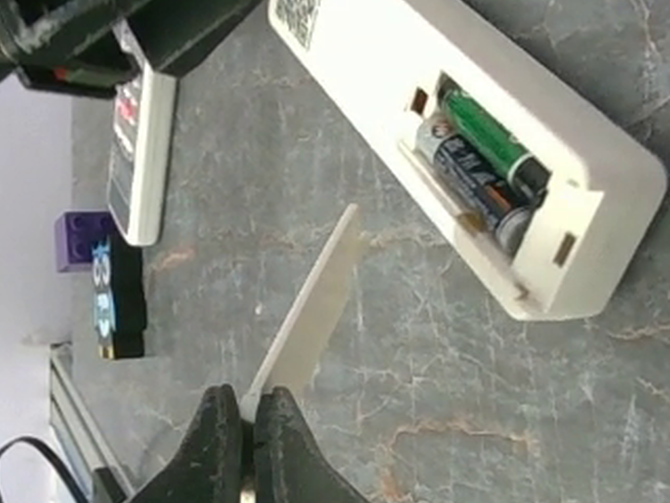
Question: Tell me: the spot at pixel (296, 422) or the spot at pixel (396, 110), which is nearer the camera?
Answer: the spot at pixel (296, 422)

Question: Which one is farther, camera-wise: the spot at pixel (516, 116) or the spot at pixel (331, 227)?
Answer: the spot at pixel (331, 227)

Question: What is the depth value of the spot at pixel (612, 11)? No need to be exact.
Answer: 18 cm

